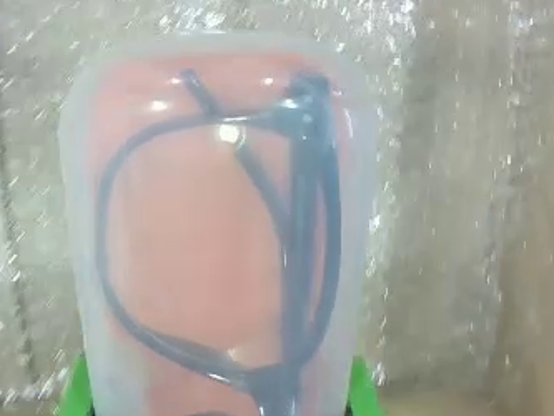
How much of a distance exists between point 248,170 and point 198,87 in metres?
0.017

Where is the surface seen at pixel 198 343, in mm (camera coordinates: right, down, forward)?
(-15, 26, 115)

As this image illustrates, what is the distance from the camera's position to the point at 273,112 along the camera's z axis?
0.350 feet

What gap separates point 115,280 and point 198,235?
0.019m

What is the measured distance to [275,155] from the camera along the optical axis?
10.8 cm

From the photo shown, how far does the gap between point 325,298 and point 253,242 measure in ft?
0.062

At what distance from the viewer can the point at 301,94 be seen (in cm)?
10.7

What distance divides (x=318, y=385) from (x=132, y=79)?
0.234ft

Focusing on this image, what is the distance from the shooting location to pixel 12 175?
222mm

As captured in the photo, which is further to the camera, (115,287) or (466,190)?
(466,190)

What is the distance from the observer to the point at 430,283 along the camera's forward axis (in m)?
0.260

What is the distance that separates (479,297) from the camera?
26.1 centimetres

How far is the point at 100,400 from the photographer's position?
118mm

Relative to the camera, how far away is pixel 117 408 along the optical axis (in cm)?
11.8

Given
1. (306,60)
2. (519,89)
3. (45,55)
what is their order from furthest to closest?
(519,89), (45,55), (306,60)

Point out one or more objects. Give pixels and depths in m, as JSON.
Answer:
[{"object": "pack", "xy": [227, 293], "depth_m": 0.113}]

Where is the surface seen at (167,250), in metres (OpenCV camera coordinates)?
(-0.020, 0.008, 0.111)

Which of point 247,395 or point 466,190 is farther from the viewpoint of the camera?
point 466,190
